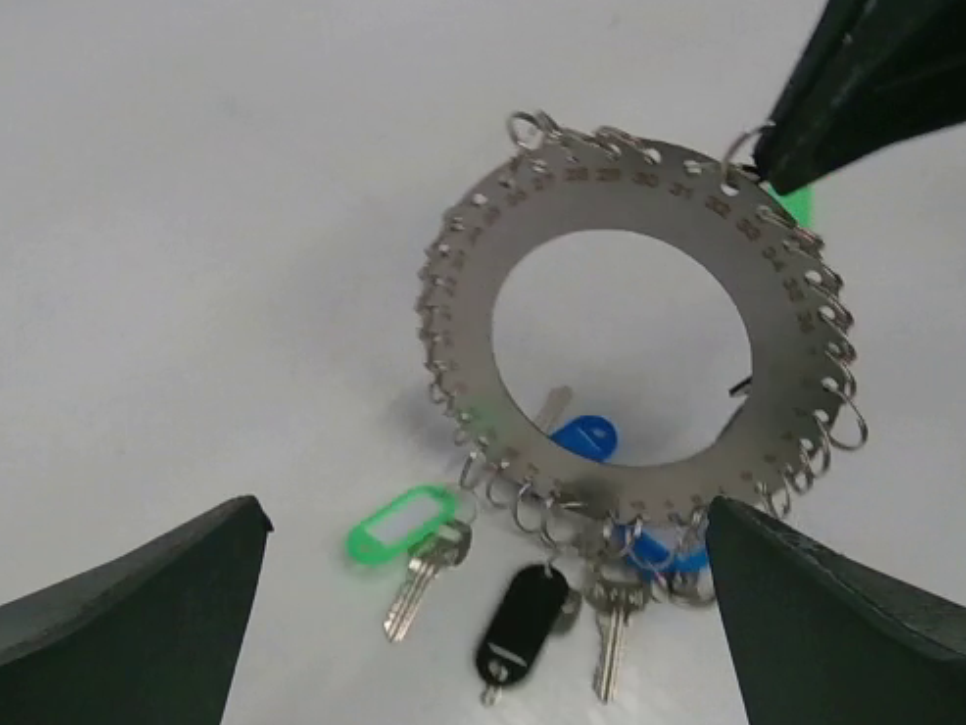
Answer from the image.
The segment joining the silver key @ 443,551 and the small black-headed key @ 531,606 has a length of 0.039 m.
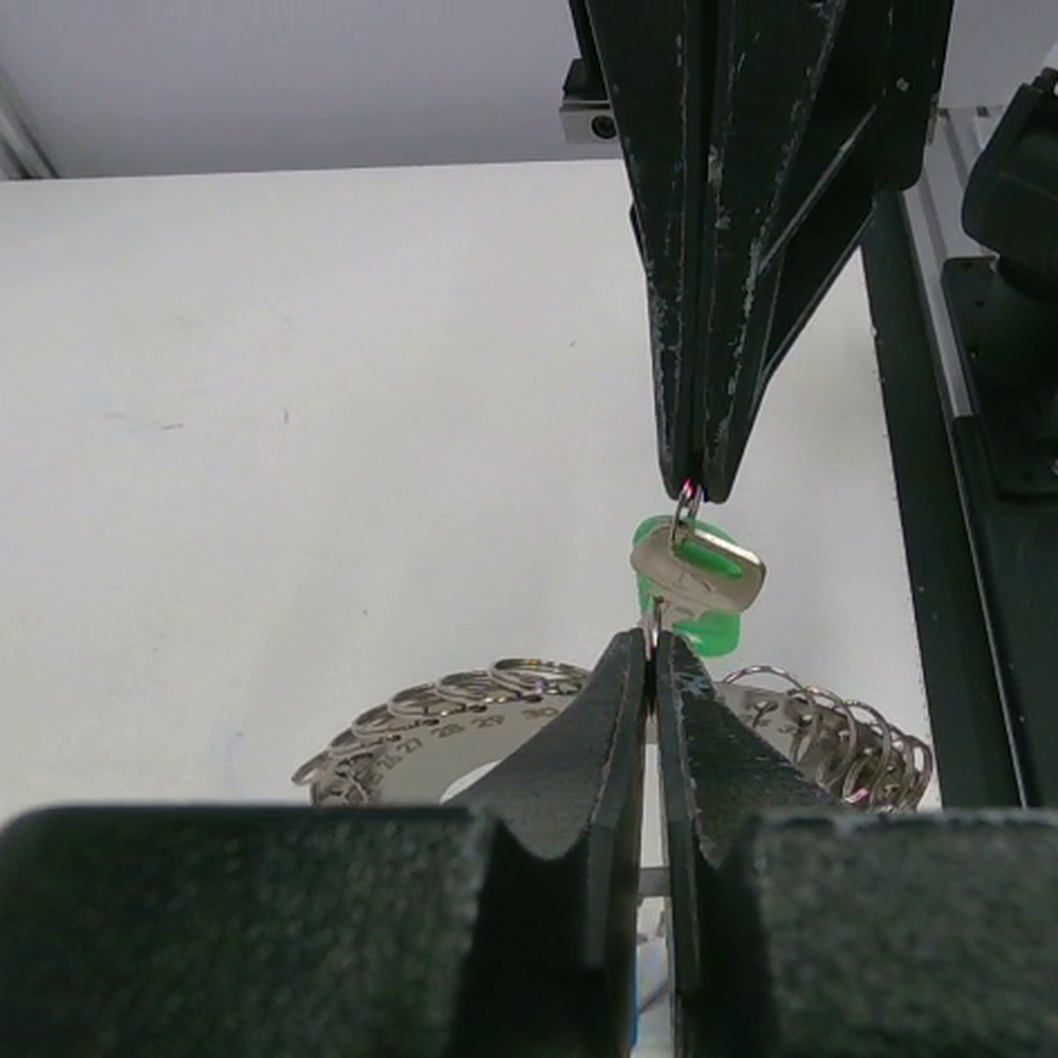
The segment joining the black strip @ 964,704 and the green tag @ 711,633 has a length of 0.251 m.
